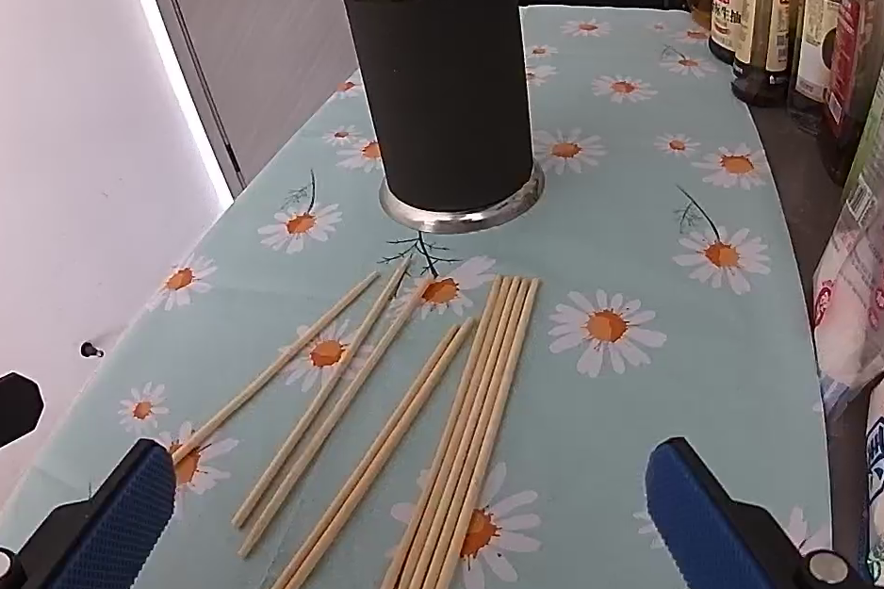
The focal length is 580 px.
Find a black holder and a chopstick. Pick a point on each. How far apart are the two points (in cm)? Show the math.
Black holder: at (436, 28), depth ≈ 29.8 cm
Chopstick: at (425, 382), depth ≈ 29.4 cm
Offset across the image ≈ 19.1 cm
Depth offset = 29.8 - 29.4 = 0.4 cm
Straight-line distance = √(offset across the image² + depth offset²) = √(19.1² + 0.4²) = 19.1 cm
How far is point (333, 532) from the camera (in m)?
0.240
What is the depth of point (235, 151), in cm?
181.7
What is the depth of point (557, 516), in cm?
22.9
